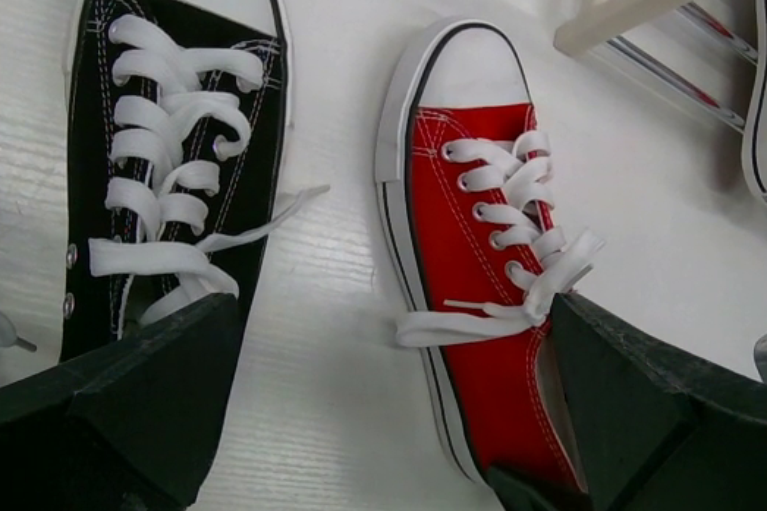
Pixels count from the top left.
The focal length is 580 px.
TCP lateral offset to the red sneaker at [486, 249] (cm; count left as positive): -4.0
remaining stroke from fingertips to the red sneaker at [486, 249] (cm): 8.9
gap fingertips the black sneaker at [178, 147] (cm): 9.8
